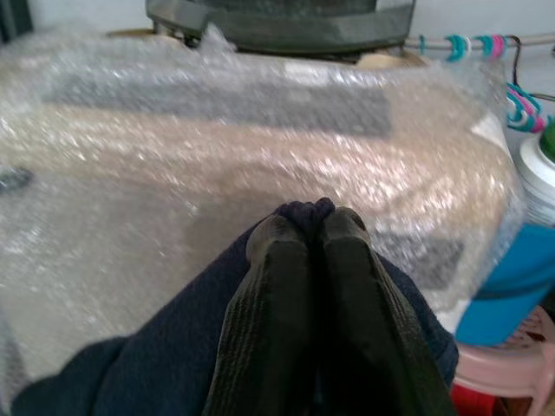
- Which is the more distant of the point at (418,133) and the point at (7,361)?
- The point at (7,361).
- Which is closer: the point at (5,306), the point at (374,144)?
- The point at (374,144).
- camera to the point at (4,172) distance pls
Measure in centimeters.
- 30.2 centimetres.
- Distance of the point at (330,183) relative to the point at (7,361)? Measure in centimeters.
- 41.8 centimetres.
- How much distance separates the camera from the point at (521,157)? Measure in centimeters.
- 50.5 centimetres.
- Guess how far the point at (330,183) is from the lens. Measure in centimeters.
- 27.1 centimetres.
